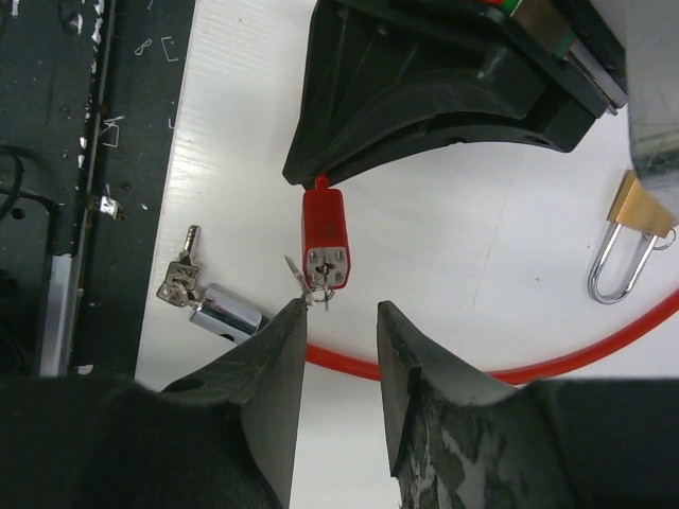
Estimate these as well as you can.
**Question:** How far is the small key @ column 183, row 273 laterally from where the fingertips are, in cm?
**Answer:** left 9.7

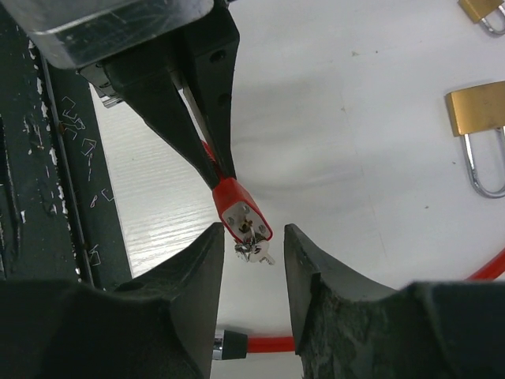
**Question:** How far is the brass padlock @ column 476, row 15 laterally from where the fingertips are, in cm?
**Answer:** right 23.2

